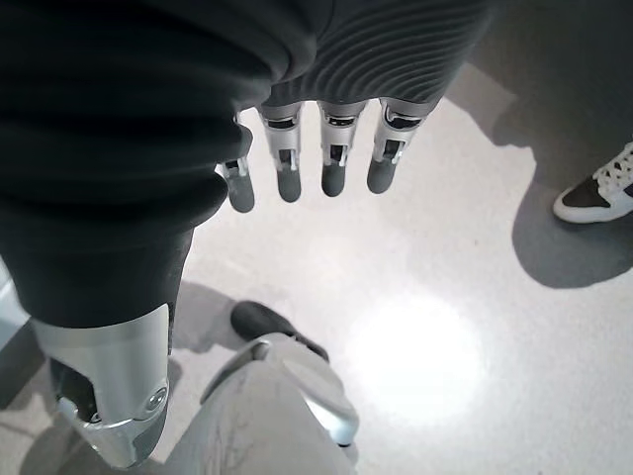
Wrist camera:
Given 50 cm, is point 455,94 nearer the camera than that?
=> nope
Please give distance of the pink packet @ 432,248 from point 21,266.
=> I'd need a view that shows the pink packet, and this one doesn't.
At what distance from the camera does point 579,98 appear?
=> Roughly 64.8 cm.
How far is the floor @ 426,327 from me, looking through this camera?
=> Looks like 57.1 cm.
